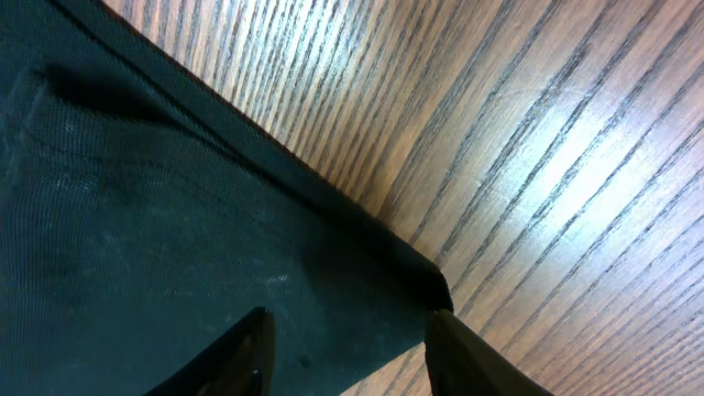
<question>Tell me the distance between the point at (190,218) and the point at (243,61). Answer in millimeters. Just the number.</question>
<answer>56</answer>
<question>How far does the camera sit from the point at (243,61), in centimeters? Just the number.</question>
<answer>9.9</answer>
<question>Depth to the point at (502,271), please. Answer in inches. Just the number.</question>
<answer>4.7</answer>
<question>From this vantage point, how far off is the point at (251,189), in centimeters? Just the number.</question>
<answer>11.4</answer>
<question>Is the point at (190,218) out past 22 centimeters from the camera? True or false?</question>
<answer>False</answer>
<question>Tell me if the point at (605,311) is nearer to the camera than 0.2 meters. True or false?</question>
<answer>True</answer>
